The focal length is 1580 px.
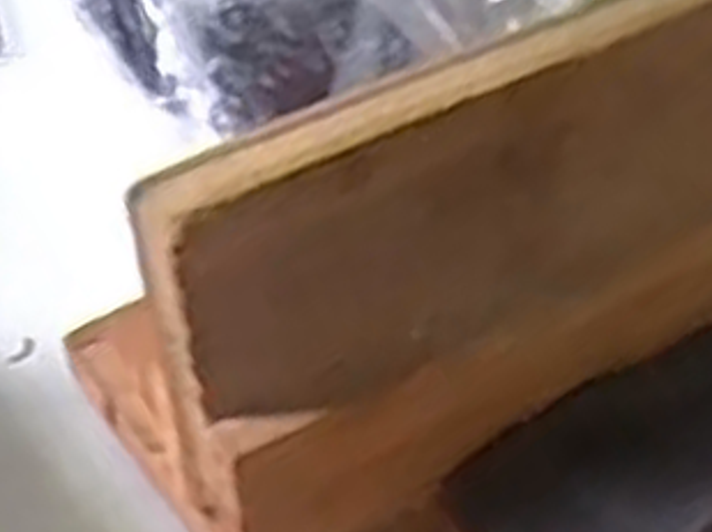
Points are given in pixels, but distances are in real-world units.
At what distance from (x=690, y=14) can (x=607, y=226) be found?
6.1 cm

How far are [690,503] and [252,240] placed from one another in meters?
0.137

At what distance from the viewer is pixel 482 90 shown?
37.3 cm

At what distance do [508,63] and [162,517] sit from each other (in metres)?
0.168

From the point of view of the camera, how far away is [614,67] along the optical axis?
0.395 m

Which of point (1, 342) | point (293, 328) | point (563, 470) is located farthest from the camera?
point (1, 342)

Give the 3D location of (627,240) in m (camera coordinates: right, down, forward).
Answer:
(0.074, -0.007, 0.429)

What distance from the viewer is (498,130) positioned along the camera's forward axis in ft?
1.261

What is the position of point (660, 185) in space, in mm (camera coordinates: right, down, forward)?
(83, -22, 428)

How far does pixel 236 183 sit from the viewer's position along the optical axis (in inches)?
14.09

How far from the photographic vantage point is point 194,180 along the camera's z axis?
362mm

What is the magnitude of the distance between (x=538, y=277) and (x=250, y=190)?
9.9cm

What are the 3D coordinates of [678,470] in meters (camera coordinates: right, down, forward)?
(0.086, 0.055, 0.415)

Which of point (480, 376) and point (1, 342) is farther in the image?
point (1, 342)

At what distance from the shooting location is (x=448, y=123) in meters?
0.374

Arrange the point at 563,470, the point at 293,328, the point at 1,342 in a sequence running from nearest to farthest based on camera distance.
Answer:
the point at 293,328, the point at 563,470, the point at 1,342

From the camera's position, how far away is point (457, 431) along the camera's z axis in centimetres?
42.2

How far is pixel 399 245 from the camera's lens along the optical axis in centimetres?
38.9

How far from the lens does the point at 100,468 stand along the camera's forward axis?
0.468m

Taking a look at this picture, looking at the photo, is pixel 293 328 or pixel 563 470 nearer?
pixel 293 328

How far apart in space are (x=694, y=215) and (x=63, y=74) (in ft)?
0.852

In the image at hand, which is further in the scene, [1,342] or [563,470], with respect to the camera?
[1,342]
